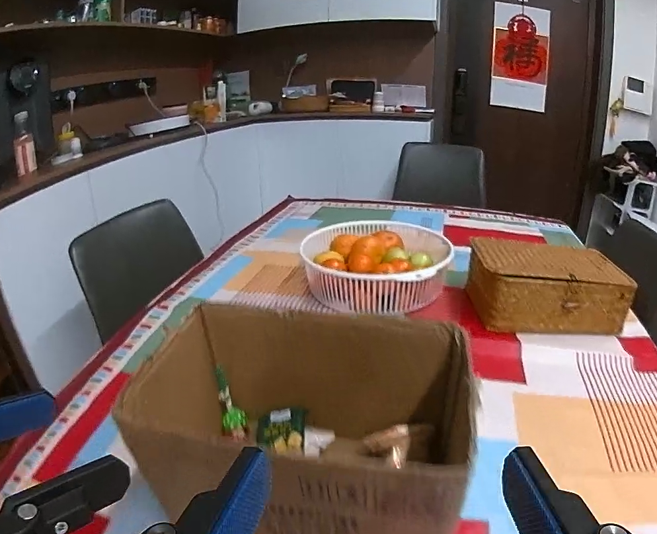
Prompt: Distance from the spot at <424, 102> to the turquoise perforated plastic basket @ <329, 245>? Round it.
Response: I don't see a turquoise perforated plastic basket.

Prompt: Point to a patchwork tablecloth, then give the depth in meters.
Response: <613, 435>, 0.35 meters

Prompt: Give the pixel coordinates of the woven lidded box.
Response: <550, 283>

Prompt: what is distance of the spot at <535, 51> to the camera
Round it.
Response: 1.95 meters

